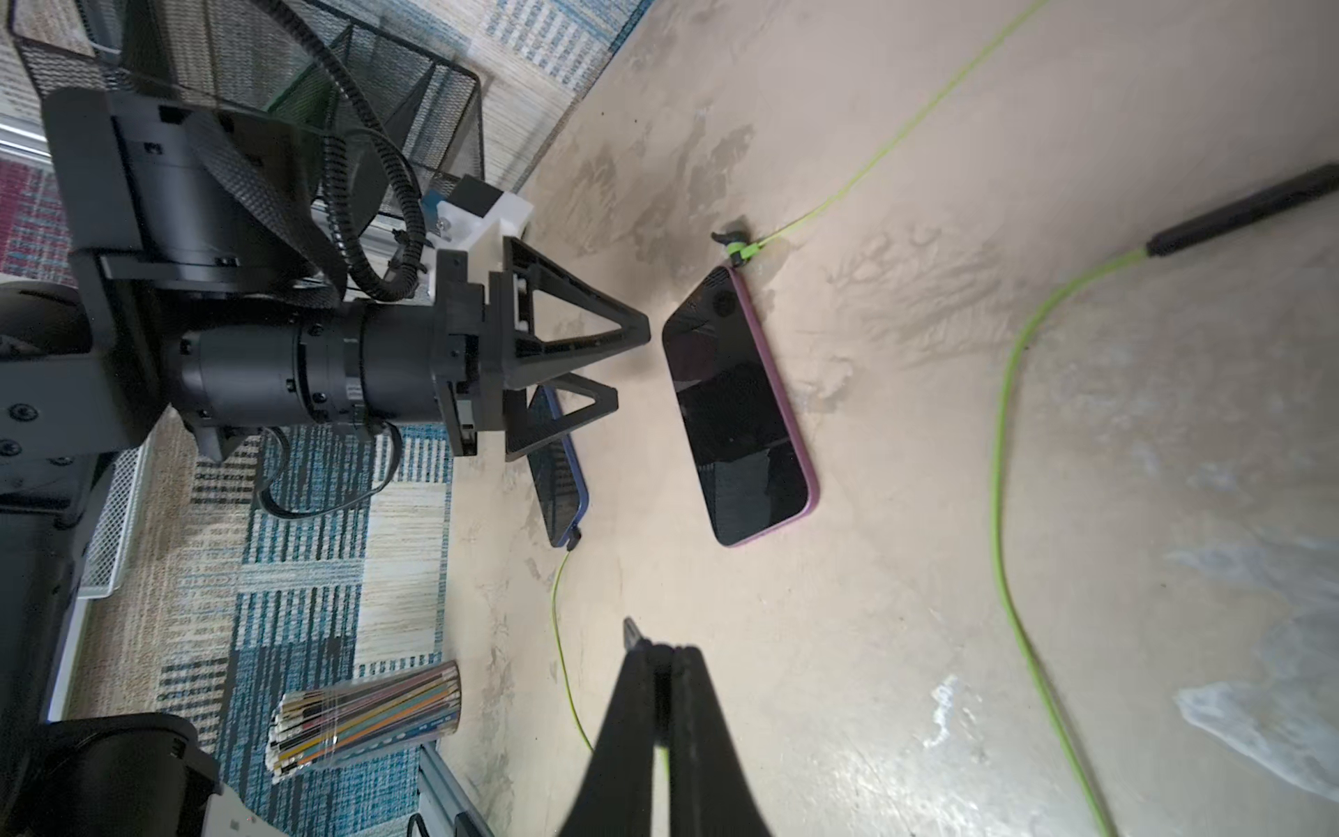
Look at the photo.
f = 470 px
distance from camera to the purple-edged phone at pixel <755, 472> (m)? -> 0.26 metres
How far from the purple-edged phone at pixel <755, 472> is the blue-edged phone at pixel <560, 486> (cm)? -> 23 centimetres
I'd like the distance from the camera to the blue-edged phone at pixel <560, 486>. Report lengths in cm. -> 44 centimetres
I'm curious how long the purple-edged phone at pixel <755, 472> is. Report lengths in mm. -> 149 millimetres
